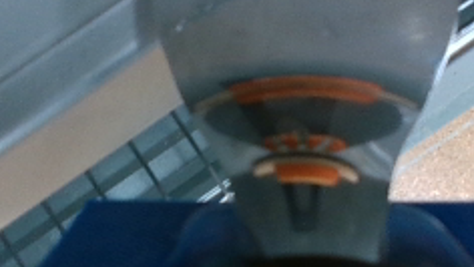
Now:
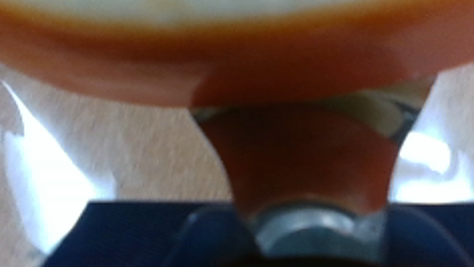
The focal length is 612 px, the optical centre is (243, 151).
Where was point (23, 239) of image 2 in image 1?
out of view
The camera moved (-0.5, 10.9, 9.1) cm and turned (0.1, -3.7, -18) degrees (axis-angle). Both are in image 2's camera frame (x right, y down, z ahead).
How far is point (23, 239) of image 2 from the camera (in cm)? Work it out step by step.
Match in image 1: out of view, so can't triangulate
Depth by eye ≈ 25.0 cm
